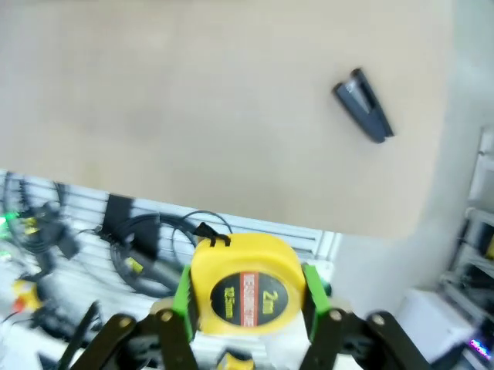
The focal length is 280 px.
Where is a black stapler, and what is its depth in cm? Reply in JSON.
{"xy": [353, 92], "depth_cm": 38.4}
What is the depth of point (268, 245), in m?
0.12
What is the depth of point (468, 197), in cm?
143.7
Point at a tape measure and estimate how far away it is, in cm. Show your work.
Pixel: (248, 281)
Edge pixels: (192, 284), (305, 284)
Size in pixels = 305 - 192 = 113 px
Real size ≈ 5.0 cm
Depth = focal length × real size / size in pixels = 280 × 5.0 / 113 = 12.4 cm
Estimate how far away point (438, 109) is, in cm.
41.9
